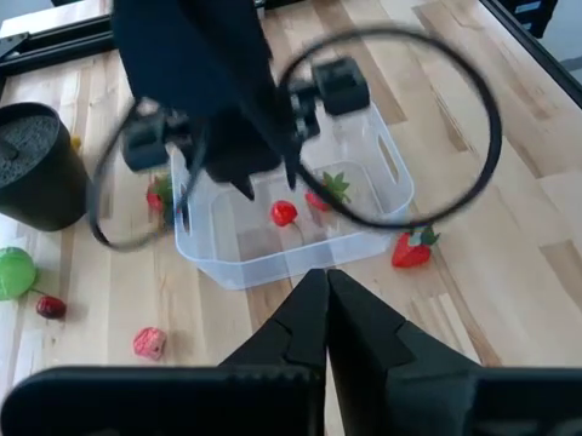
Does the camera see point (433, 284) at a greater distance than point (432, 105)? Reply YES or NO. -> NO
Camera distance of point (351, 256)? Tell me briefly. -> Approximately 36.2 cm.
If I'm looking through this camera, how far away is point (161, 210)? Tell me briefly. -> Maybe 41.3 cm.
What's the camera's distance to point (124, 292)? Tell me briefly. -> Roughly 38.0 cm.
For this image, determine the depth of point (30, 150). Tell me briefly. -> Maybe 38.2 cm.
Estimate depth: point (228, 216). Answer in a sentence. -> It's about 41.2 cm away.
